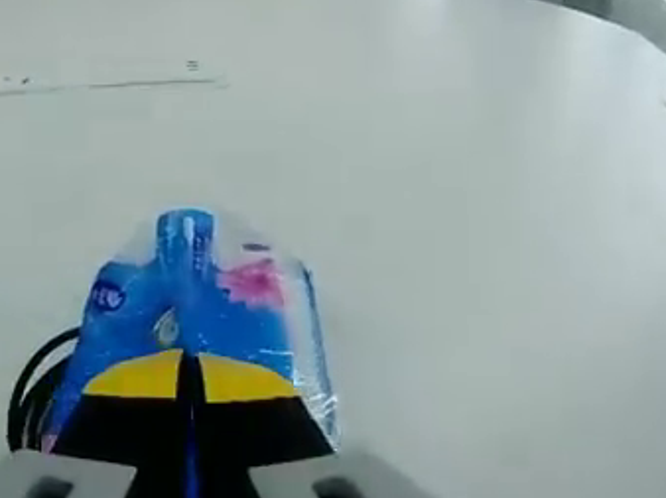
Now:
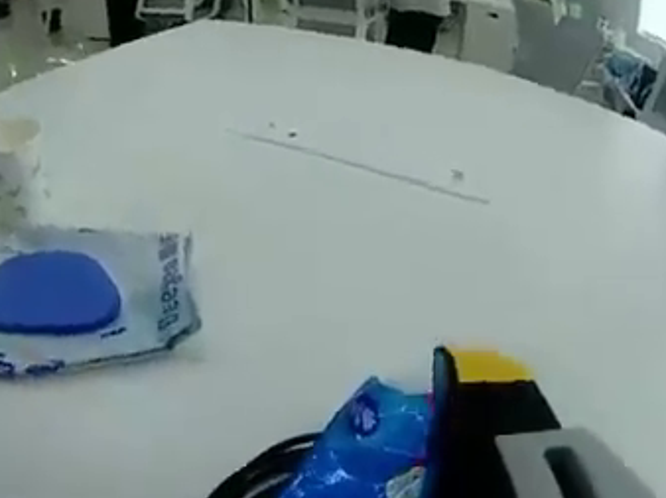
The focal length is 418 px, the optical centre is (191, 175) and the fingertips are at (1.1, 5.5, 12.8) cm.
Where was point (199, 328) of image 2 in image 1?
out of view
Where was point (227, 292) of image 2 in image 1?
out of view
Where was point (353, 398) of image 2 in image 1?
[94, 286]
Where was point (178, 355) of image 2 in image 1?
out of view
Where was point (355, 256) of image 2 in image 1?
[94, 166]
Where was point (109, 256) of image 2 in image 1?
out of view
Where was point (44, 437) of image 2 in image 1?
out of view
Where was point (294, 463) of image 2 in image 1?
[67, 360]
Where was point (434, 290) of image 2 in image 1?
[177, 170]
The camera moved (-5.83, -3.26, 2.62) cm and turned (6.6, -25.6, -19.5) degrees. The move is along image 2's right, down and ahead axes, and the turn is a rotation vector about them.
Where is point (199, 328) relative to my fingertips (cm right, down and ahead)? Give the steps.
Same point in image 1: out of view, so can't triangulate
Estimated depth ≈ 25.5 cm
Right of the camera ≈ 0.5 cm
Down from the camera ≈ 9.8 cm
From the fingertips = (right, down, depth) - fingertips = (0.5, 9.8, 25.5) - (1.1, 5.5, 12.8) = (-0.6, 4.3, 12.7) cm
If I closed now, would that point be between the fingertips? no
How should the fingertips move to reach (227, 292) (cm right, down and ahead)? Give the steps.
Same point in image 1: out of view, so can't triangulate
Estimated depth ≈ 28.2 cm
Right of the camera ≈ 2.5 cm
Down from the camera ≈ 8.1 cm
From the fingertips = (right, down, depth) - fingertips = (2.5, 8.1, 28.2) - (1.1, 5.5, 12.8) = (1.4, 2.6, 15.4) cm
If I closed now, would that point be between the fingertips? no
